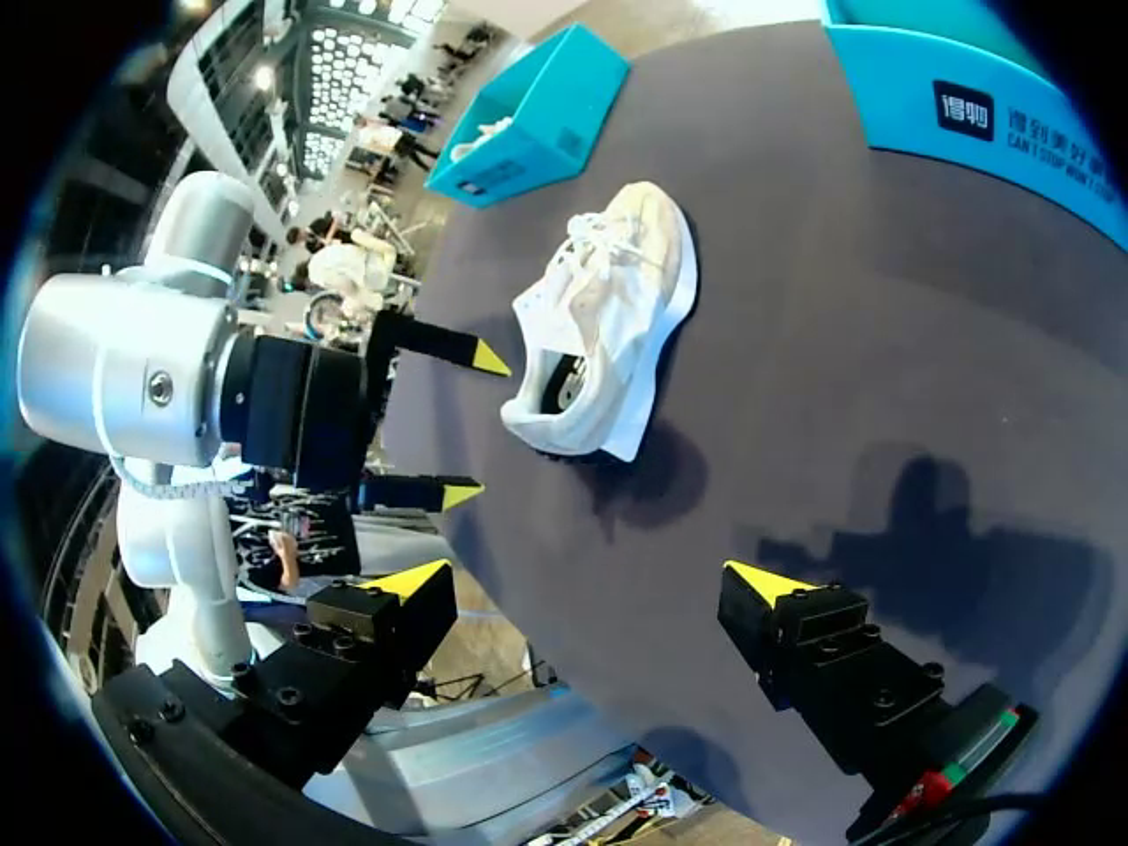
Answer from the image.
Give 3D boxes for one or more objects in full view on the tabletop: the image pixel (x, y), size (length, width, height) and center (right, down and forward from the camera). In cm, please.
white sneaker: [596, 326], [26.3, 10.8, 11.1], [4.1, -10.6, 31.8] cm

